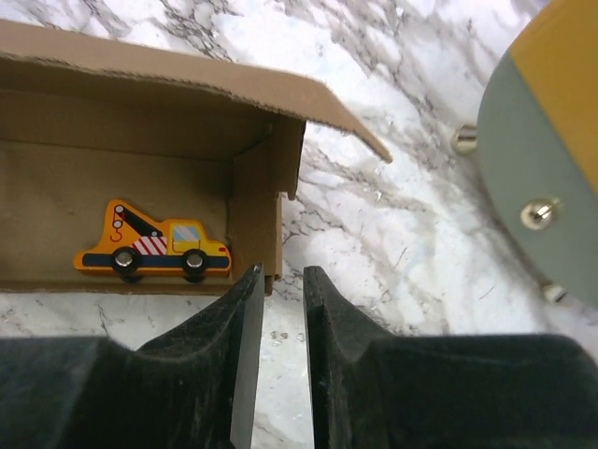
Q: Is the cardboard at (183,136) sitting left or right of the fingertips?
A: left
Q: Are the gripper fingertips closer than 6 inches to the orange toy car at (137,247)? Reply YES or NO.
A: YES
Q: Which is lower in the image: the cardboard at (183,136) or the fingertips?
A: the fingertips
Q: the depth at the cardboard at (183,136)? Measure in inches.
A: 9.2
